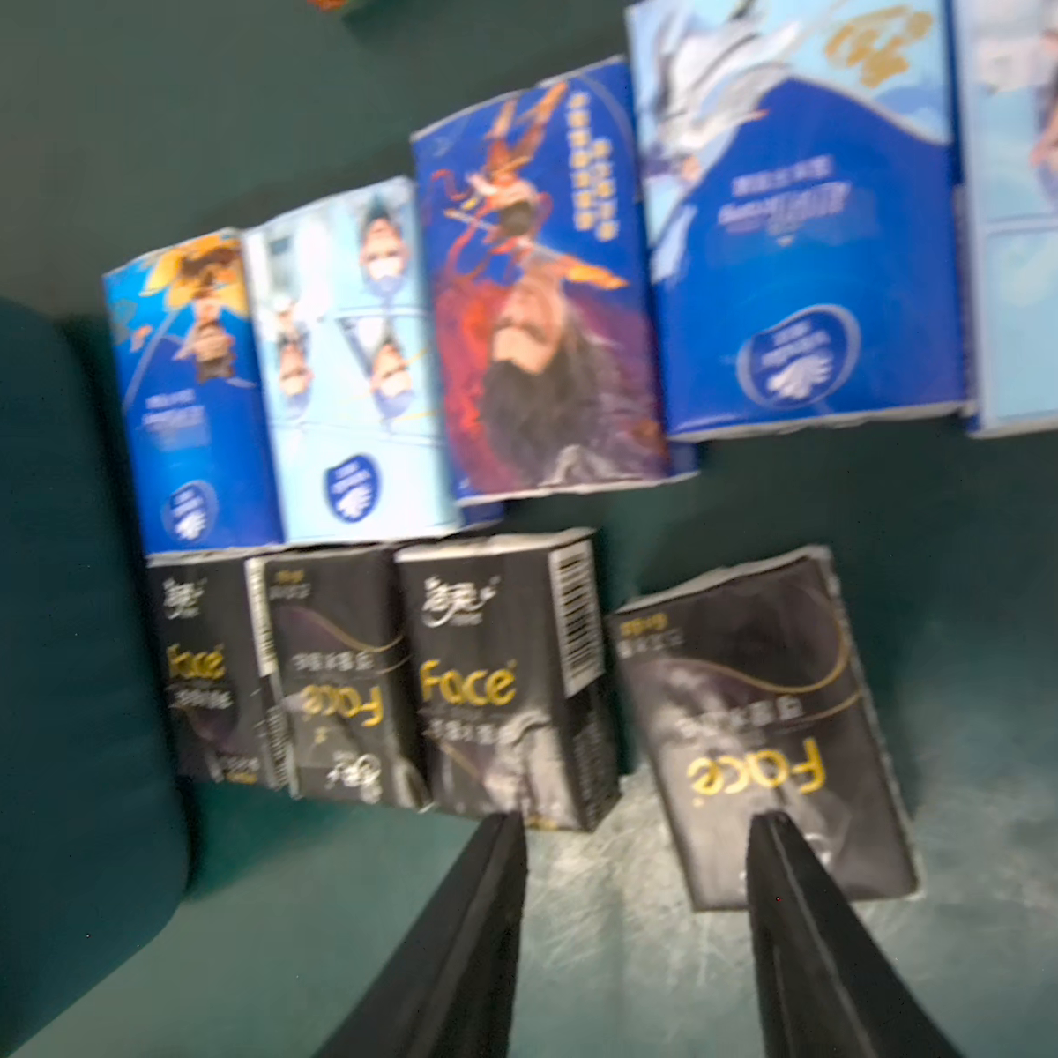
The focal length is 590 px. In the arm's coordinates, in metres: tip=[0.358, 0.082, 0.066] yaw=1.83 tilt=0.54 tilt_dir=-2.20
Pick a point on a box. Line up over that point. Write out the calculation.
Box: at (741, 666)
Going straight down, the gripper lands at: (666, 774)
Offset right in the picture ≈ 0.015 m
Offset up in the picture ≈ 0.023 m
Picture right, in the arm's axes = (cos(yaw), sin(yaw)) = (cos(1.83), sin(1.83)) = (-0.256, 0.967)
Picture up, in the arm's axes = (-sin(yaw), cos(yaw)) = (-0.967, -0.256)
Move = offset right × picture right + offset up × picture up = 0.015 × (-0.256, 0.967) + 0.023 × (-0.967, -0.256) = (-0.026, 0.009) m
New position = tip + move = (0.358, 0.082) + (-0.026, 0.009) = (0.332, 0.091) m
Length of the move = √((-0.026)² + 0.009²) = 0.028 m
Lined up before moving (within 0.02 m)? 0.028 ≥ 0.02, so no
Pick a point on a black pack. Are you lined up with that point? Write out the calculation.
Black pack: at (500, 597)
Going straight down, the gripper lands at: (666, 774)
Offset right in the picture ≈ -0.039 m
Offset up in the picture ≈ 0.032 m
Picture right, in the arm's axes = (cos(yaw), sin(yaw)) = (cos(1.83), sin(1.83)) = (-0.256, 0.967)
Picture up, in the arm's axes = (-sin(yaw), cos(yaw)) = (-0.967, -0.256)
Move = offset right × picture right + offset up × picture up = -0.039 × (-0.256, 0.967) + 0.032 × (-0.967, -0.256) = (-0.021, -0.046) m
New position = tip + move = (0.358, 0.082) + (-0.021, -0.046) = (0.337, 0.036) m
Length of the move = √((-0.021)² + (-0.046)²) = 0.051 m
Lined up (within 0.02 m)? 0.051 ≥ 0.02, so no
